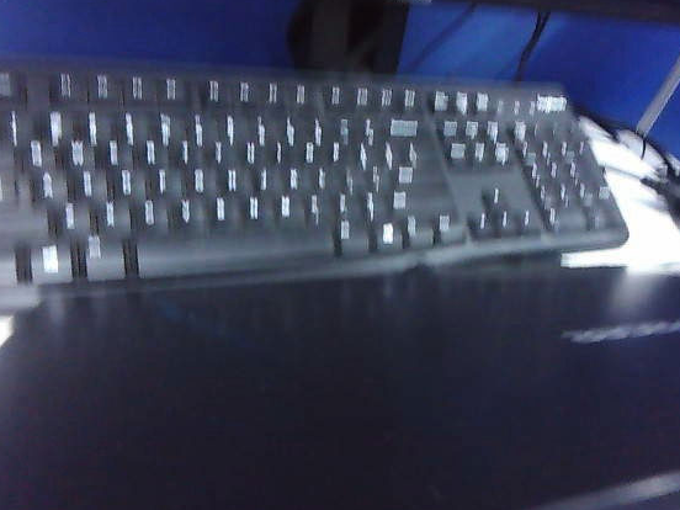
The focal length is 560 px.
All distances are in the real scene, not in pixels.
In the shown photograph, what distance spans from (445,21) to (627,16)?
17.0 cm

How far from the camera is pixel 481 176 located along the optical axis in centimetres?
39.9

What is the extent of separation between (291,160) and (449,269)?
0.405ft

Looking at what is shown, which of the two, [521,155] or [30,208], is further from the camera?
[521,155]

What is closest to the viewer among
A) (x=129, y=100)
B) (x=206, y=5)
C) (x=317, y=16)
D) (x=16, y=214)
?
(x=16, y=214)

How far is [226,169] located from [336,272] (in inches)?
3.54

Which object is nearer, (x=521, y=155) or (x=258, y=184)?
(x=258, y=184)

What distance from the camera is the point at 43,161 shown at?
0.991 feet

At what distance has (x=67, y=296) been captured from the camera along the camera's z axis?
27.7cm

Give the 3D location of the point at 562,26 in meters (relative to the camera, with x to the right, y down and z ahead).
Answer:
(0.232, -0.239, 0.580)

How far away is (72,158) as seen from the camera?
12.10 inches

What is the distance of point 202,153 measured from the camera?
333 millimetres

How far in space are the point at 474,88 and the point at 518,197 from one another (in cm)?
10.0

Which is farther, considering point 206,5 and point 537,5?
point 206,5

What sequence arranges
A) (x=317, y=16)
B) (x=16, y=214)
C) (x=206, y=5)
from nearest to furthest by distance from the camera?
1. (x=16, y=214)
2. (x=317, y=16)
3. (x=206, y=5)

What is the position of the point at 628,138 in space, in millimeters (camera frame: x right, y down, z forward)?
(319, -129, 611)

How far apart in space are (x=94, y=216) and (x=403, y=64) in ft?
1.16

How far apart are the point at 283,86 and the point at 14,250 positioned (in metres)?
0.19

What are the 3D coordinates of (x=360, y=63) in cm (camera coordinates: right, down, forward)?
(1.5, -13.9, 40.4)

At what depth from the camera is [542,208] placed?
0.40 metres

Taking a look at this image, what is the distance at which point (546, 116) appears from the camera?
0.45 meters

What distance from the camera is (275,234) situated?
1.067 feet

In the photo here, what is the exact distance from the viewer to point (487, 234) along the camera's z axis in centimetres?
37.7
